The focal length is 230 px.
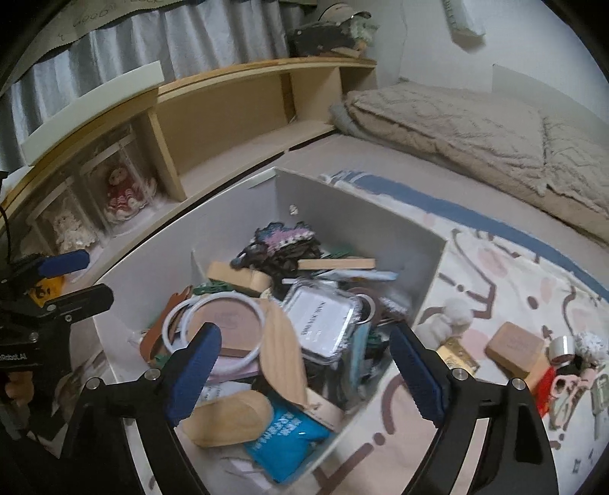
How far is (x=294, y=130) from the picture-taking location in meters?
0.805

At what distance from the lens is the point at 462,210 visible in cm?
39.3

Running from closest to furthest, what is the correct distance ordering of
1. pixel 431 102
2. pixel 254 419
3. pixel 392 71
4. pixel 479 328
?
pixel 254 419, pixel 479 328, pixel 431 102, pixel 392 71

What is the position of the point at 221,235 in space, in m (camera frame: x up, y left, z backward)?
(0.036, 0.116, -0.307)

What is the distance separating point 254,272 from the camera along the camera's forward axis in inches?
10.75

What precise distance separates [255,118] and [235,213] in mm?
691

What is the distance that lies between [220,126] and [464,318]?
0.861 m

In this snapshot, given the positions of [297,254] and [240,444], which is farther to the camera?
[297,254]

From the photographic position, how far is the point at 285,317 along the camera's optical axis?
7.67 inches

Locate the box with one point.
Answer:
(430, 267)

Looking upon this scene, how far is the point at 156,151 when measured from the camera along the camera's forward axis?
0.410 m

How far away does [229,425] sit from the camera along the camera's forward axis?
0.139 meters

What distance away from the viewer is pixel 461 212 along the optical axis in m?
0.387

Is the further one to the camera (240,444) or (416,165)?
(416,165)

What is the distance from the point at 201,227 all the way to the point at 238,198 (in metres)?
0.063

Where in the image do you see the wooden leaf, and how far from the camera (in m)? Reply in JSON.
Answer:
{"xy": [284, 350], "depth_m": 0.173}

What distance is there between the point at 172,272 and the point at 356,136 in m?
0.735

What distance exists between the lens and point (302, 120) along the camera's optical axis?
91.3 cm

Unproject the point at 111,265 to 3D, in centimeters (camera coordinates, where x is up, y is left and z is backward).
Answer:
(-0.7, 43.2, -39.0)
